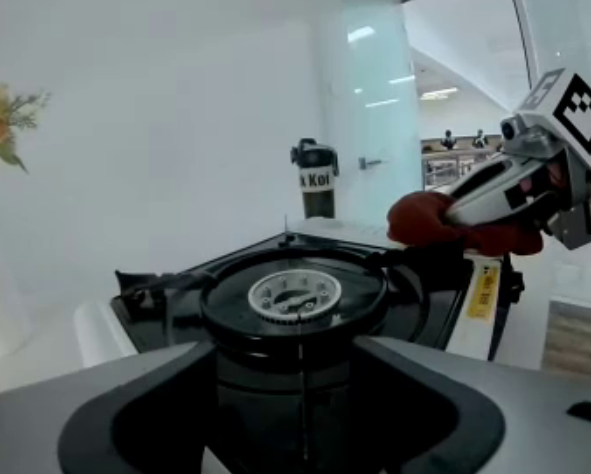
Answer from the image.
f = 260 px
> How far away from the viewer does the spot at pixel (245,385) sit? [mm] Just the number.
124
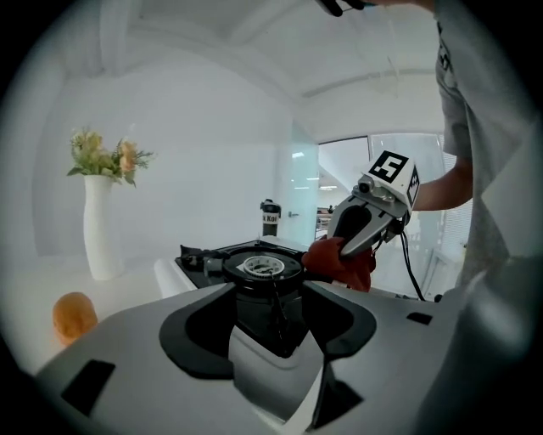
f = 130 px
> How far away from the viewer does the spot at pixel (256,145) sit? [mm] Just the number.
1213
